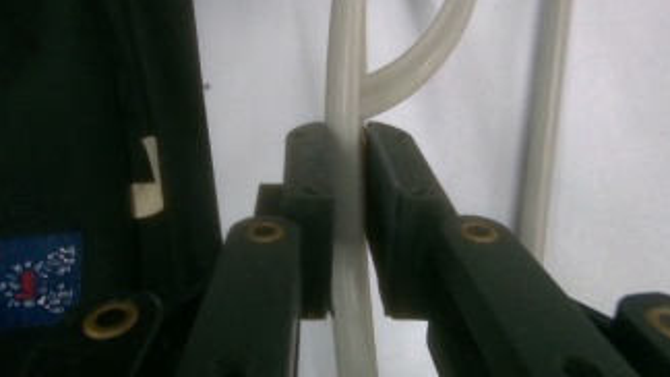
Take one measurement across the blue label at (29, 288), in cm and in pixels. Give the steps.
True span ≈ 4.4 cm
Opposite edges: (25, 239), (33, 326)
Span in pixels = √((33 − 25)² + (326 − 239)²) = 87 px
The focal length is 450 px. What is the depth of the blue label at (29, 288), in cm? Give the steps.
Distance = focal length × true span ÷ span in pixels = 450 × 4.4 ÷ 87 = 22.8 cm
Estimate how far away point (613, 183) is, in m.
0.149
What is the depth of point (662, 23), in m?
0.158
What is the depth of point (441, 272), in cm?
6.6
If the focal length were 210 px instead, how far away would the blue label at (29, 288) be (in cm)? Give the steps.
Distance = focal length × true span ÷ span in pixels = 210 × 4.4 ÷ 87 = 10.6 cm
